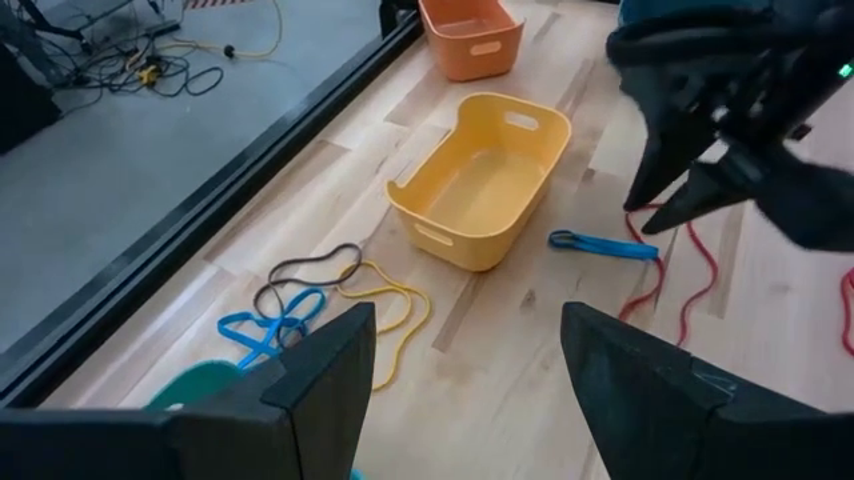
[request] From the wrist camera's point of view, how high or low is the orange basket at (461, 46) relative to the gripper's aim? Answer in centimeters.
[reply] 10 centimeters up.
[request] Teleop check — nudging the hand 12 centimeters forward, would it still be short of the yellow basket at (467, 200)? Reply YES or NO.
[reply] YES.
[request] How far does the hand need to go straight ahead to be even with the orange basket at (461, 46)? Answer in centimeters.
[reply] 41 centimeters.
